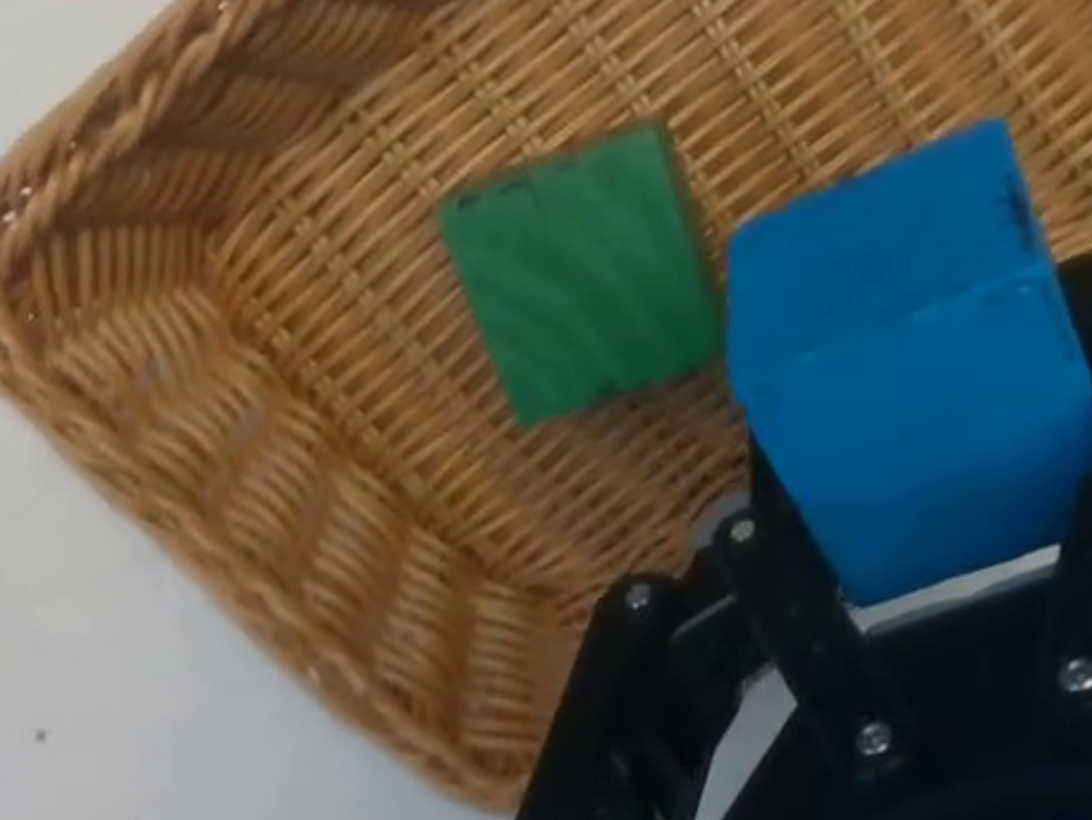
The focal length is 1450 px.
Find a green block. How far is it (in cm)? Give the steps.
Position in the image: (577, 254)
Edge pixels: (547, 161), (627, 389)
Span in the image = √((627 - 547)² + (389 - 161)²) = 242 px
Real span ≈ 4.9 cm
Distance = focal length × real span / span in the image = 1450 × 4.9 / 242 = 29.4 cm
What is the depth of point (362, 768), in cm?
42.5
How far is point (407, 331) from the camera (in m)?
0.362
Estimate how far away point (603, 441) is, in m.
0.371
